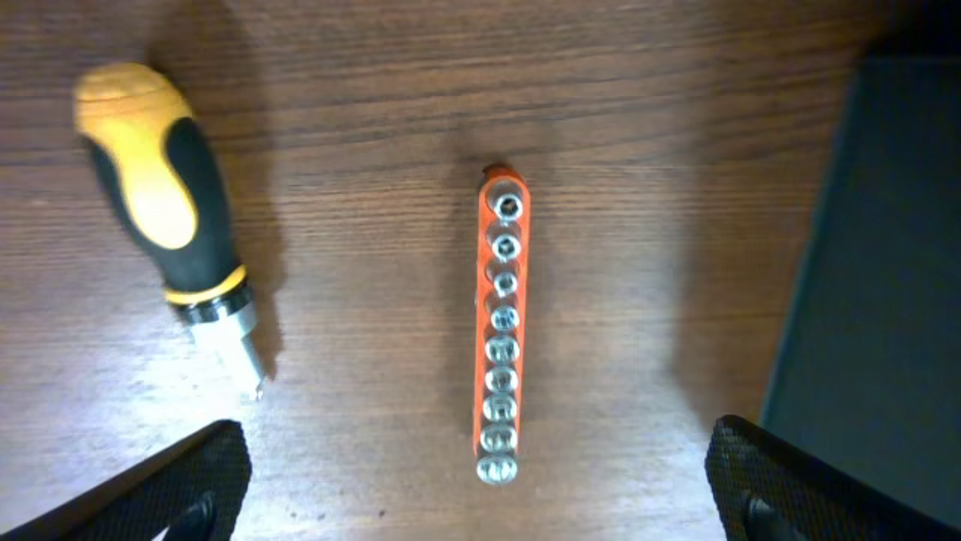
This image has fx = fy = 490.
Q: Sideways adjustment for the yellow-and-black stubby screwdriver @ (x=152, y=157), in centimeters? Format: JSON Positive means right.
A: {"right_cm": -8.5}
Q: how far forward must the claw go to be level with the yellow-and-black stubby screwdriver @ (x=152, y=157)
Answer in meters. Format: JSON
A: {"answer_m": 0.055}
